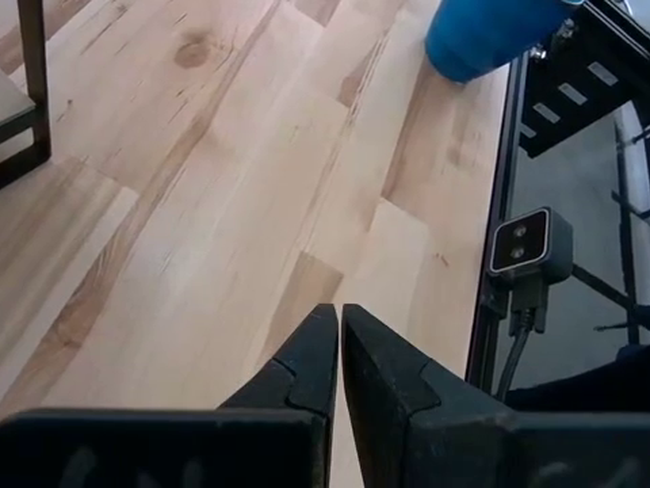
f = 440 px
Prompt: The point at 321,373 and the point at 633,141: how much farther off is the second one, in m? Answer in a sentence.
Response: The front-to-back separation from the point at 321,373 back to the point at 633,141 is 2.47 m.

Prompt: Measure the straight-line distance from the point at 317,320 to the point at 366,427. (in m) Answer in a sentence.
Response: The distance separating the point at 317,320 and the point at 366,427 is roughly 0.02 m.

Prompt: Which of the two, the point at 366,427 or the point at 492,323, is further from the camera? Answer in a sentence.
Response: Of the two, the point at 366,427 and the point at 492,323, the farther is the point at 492,323.

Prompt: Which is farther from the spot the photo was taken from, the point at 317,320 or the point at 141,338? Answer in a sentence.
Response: Measured from the camera, the farther of the point at 317,320 and the point at 141,338 is the point at 141,338.

